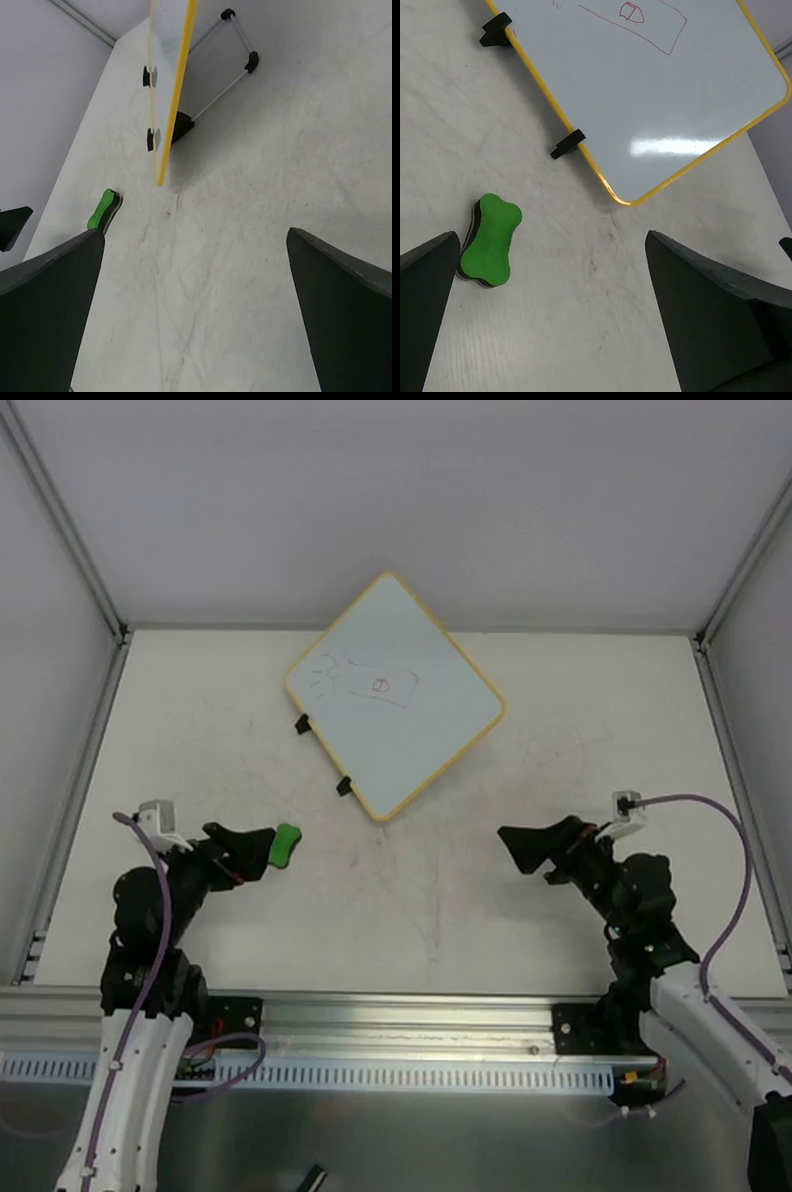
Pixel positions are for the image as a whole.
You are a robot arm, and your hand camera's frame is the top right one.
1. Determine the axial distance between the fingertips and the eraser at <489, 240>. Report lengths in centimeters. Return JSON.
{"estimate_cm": 5.1}
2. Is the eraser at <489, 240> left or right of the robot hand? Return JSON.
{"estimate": "left"}
